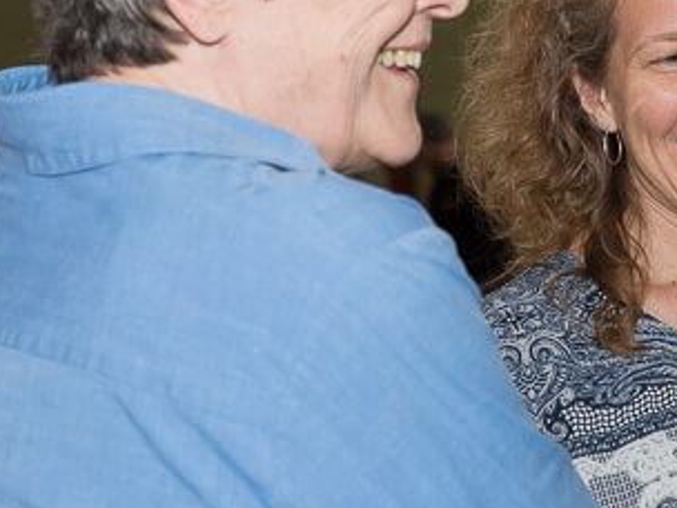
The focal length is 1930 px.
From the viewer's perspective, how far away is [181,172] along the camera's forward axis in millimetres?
1298

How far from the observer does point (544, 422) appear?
2212mm

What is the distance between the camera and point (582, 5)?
240 cm

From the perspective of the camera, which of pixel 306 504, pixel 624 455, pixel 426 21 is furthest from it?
pixel 624 455

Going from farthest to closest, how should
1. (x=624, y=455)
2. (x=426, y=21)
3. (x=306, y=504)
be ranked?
(x=624, y=455)
(x=426, y=21)
(x=306, y=504)

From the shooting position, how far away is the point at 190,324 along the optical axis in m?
1.24

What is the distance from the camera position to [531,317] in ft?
7.52

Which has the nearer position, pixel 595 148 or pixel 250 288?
pixel 250 288

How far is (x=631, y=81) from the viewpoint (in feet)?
7.70

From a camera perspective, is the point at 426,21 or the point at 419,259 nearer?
the point at 419,259

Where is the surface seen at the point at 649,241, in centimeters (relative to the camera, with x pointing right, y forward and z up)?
(39, 239, 2)

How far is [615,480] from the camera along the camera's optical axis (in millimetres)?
2152

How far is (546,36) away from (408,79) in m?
1.01

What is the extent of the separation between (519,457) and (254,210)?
0.24 meters

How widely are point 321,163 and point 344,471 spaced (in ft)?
0.77

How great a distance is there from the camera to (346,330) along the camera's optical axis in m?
1.22

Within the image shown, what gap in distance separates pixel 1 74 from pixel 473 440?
55 centimetres

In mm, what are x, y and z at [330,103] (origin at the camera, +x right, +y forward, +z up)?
(-5, 1389, 107)

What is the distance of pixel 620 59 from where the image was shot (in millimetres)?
2358

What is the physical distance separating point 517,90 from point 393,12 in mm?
1135

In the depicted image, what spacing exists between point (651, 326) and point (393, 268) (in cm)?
108

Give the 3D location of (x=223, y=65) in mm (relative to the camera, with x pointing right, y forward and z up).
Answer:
(-80, 1374, 132)
